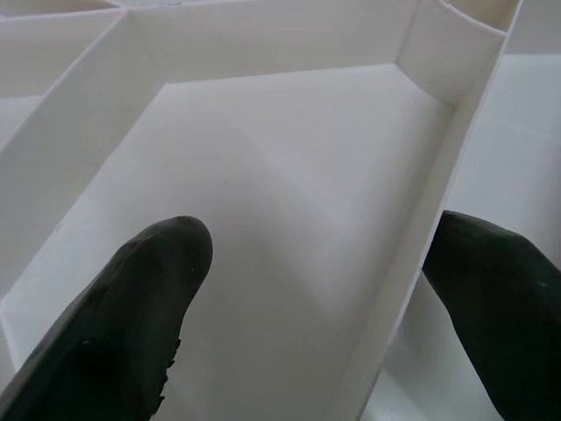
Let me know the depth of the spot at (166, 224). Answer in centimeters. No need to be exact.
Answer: Roughly 9 centimeters
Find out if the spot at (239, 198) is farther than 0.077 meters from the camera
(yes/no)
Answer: Yes
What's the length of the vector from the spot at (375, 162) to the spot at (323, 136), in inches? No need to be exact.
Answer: Roughly 1 inch
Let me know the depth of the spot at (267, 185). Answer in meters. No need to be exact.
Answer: Roughly 0.14 meters
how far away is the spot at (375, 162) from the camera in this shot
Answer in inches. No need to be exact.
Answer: Roughly 5 inches
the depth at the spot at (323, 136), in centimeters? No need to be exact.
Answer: Roughly 15 centimeters
